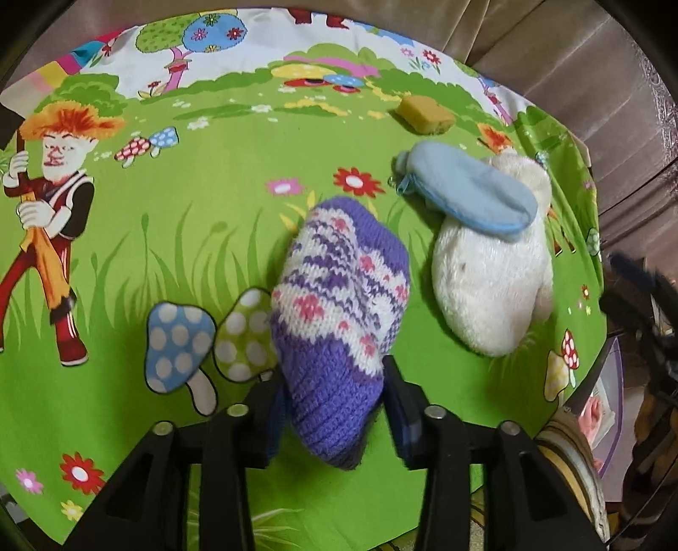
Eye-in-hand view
**Question:** Point to a green cartoon cloth.
**Answer:** column 211, row 237

**Question:** Report the depth value at the yellow sponge.
**Answer:** 22.1 cm

**Question:** I'm trying to figure out how much farther back the light blue pouch @ column 466, row 195 is than the surface at column 283, row 394. Any idea?
**Answer:** 8.3 cm

**Question:** distance from camera to the surface at column 521, row 315?
**Answer:** 16.4 cm

